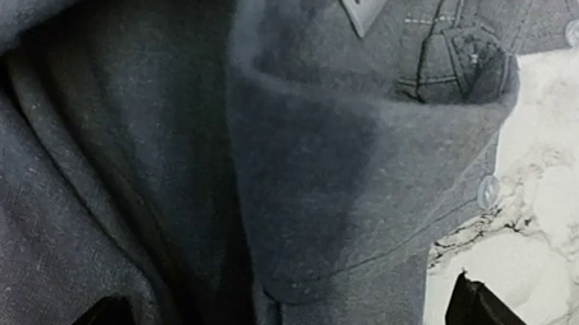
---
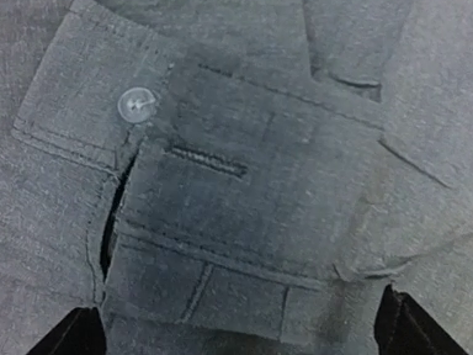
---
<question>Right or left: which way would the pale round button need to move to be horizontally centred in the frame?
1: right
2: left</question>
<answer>1</answer>
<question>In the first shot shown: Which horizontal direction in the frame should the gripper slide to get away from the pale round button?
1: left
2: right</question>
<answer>1</answer>
